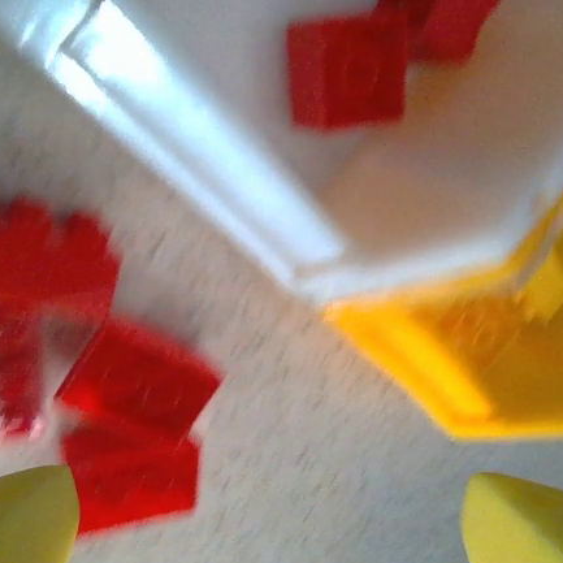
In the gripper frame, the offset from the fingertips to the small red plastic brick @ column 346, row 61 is 0.022 meters to the right, 0.071 meters up and 0.099 meters forward.
